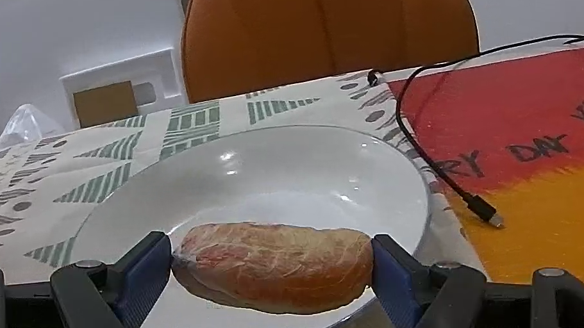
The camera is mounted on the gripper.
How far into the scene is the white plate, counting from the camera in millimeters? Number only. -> 321
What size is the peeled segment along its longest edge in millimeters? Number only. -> 53
